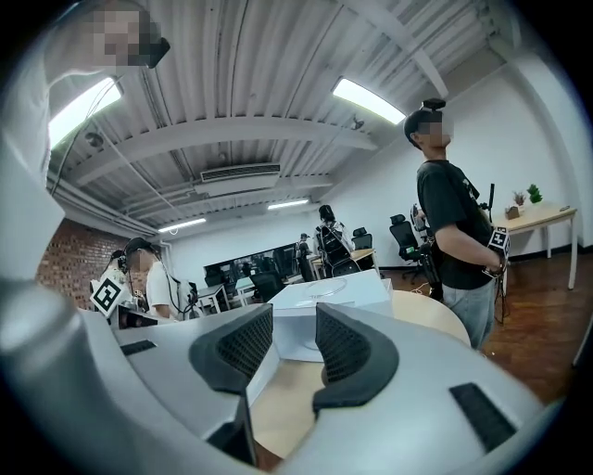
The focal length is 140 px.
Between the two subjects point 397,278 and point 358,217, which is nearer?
point 397,278

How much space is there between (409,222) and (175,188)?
442.7 cm

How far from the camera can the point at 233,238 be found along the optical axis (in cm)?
416.4

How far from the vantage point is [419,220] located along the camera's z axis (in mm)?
1680

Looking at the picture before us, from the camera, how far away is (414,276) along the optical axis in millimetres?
2044

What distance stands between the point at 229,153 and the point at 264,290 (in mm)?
2354

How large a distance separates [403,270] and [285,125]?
3522 mm

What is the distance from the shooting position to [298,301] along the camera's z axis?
0.469 meters

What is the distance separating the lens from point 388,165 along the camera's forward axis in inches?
92.33

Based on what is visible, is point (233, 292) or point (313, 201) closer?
point (233, 292)

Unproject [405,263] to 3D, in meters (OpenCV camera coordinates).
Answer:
(2.359, 0.606, 2.528)

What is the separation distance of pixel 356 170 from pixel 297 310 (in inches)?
138.95

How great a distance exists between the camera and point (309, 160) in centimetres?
294.8

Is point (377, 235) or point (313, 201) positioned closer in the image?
point (377, 235)

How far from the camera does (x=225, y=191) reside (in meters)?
2.609

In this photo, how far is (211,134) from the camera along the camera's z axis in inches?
52.09

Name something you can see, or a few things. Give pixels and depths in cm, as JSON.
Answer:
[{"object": "microwave", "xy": [359, 290], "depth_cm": 40.8}]

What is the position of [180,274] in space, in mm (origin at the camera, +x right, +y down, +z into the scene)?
(-3535, 1176, 3492)
